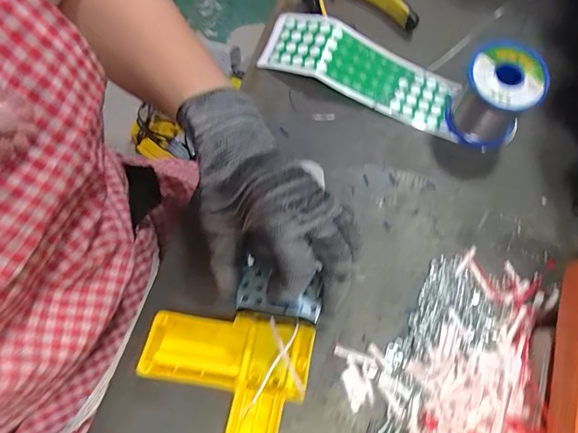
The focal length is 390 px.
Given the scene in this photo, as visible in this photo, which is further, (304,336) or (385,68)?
(385,68)

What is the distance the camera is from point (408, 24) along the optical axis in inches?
15.35

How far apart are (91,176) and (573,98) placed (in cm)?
44.8

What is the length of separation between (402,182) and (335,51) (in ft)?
0.463

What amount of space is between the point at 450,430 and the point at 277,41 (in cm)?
37.5

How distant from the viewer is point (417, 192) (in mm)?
340

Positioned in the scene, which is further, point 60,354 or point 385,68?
point 385,68

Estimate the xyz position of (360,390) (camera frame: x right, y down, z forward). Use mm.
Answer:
(55, 133, 284)

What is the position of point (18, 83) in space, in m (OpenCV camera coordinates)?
(-0.138, -0.068, 0.220)

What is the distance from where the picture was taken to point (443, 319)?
29.1 centimetres

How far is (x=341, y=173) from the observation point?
0.346 metres

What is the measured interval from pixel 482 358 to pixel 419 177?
0.162 metres

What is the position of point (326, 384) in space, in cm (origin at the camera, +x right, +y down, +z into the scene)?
(3.0, 12.8, 28.8)

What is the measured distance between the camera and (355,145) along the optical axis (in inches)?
14.01

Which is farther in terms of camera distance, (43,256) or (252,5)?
(252,5)

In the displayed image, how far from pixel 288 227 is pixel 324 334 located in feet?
0.355

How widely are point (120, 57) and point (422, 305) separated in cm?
30.1

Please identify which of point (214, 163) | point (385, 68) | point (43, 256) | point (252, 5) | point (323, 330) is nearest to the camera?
point (43, 256)

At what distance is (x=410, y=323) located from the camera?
29.9cm

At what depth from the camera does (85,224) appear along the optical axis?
0.267 meters

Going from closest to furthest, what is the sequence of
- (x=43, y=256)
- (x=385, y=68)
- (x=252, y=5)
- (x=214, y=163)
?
(x=43, y=256)
(x=214, y=163)
(x=385, y=68)
(x=252, y=5)

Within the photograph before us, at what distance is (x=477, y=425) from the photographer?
0.830ft

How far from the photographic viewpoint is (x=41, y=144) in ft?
0.755
